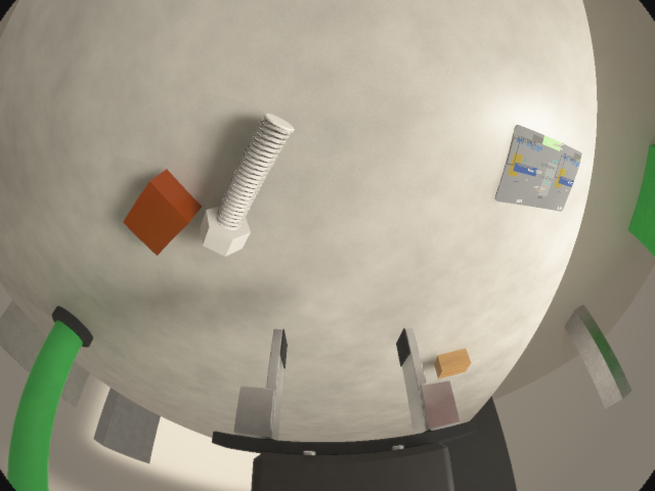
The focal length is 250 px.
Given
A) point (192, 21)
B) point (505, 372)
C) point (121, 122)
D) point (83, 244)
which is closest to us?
point (192, 21)

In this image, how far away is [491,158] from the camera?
0.394 ft

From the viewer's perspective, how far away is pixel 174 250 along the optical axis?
0.517 ft

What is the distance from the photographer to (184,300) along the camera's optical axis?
0.191m

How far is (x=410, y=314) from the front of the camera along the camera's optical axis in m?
0.204

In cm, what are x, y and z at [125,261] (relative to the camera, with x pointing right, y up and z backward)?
(-17.6, -1.4, -16.4)

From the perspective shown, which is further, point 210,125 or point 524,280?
point 524,280

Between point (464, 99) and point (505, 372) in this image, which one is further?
point (505, 372)

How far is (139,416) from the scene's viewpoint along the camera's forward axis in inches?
59.21

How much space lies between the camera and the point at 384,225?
149 millimetres

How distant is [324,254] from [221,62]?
12.9 cm

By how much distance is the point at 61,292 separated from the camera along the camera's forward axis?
7.82 inches

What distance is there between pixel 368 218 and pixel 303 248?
0.046m

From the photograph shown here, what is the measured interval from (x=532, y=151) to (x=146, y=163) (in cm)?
24.6

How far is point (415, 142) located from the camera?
0.118 m

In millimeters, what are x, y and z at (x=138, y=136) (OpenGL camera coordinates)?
(-113, 65, -107)

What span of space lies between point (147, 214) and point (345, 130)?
0.121 m
